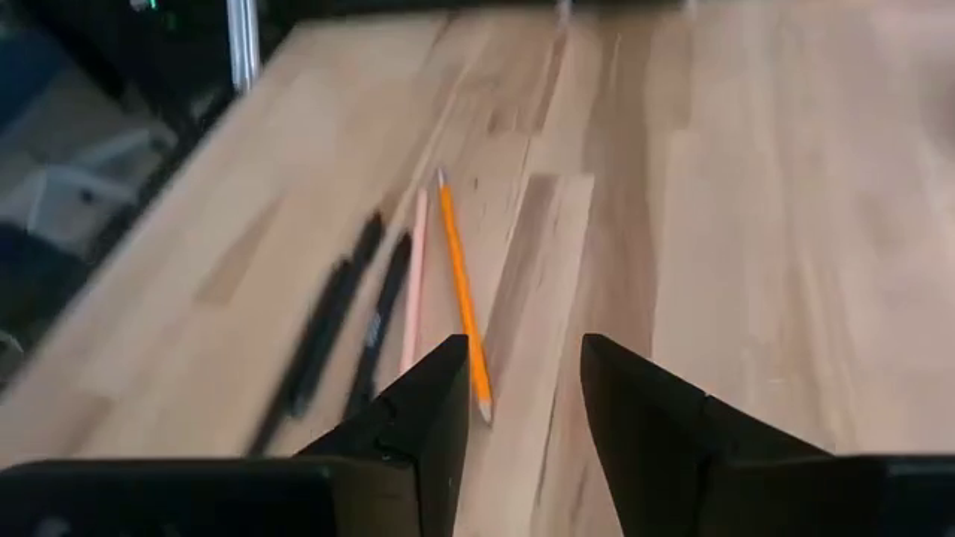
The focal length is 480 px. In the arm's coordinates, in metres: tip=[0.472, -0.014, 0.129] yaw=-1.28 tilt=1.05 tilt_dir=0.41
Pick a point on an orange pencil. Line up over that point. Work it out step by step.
Orange pencil: at (485, 407)
Where the gripper would land: (572, 502)
Error right in the image ~ -0.039 m
Error up in the image ~ 0.045 m
Image right, in the arm's axes = (cos(yaw), sin(yaw)) = (cos(-1.28), sin(-1.28)) = (0.287, -0.958)
Image up, in the arm's axes = (-sin(yaw), cos(yaw)) = (0.958, 0.287)
Move = error right * image right + error up * image up = -0.039 * (0.287, -0.958) + 0.045 * (0.958, 0.287) = (0.032, 0.050) m
New position = tip + move = (0.472, -0.014) + (0.032, 0.050) = (0.504, 0.036) m
Length of the move = sqrt(0.032**2 + 0.050**2) = 0.059 m
Lined up before the move (within 0.02 m)? 0.059 >= 0.02, so no
